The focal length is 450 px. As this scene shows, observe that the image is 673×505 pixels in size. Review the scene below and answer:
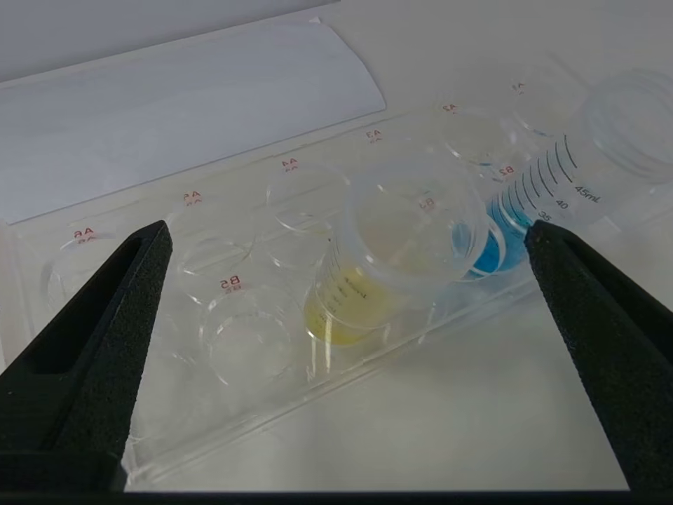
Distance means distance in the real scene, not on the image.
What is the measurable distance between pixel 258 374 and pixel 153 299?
9.8cm

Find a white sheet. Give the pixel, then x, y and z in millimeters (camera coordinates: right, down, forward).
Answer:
(114, 126), at (-131, -74, 258)

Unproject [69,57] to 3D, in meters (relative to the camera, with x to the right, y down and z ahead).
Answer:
(-0.174, -0.127, 0.284)

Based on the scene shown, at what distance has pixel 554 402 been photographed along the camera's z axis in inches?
8.12

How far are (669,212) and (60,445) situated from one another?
12.53 inches

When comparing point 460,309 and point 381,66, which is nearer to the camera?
point 460,309

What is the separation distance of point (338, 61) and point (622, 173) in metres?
0.230

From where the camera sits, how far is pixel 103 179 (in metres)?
0.239

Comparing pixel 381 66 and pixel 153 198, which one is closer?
pixel 153 198

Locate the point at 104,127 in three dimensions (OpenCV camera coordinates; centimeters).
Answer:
(-13.7, -7.4, 25.7)

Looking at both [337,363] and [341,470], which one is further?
[337,363]

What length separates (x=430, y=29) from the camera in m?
0.344

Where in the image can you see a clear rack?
(183, 412)

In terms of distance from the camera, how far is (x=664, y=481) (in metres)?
0.074

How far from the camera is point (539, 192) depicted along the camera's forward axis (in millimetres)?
145

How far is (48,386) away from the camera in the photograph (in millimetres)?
68

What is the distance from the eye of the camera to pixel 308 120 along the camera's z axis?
27.8cm

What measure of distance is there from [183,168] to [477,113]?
7.50 inches

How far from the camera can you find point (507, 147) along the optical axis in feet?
0.940
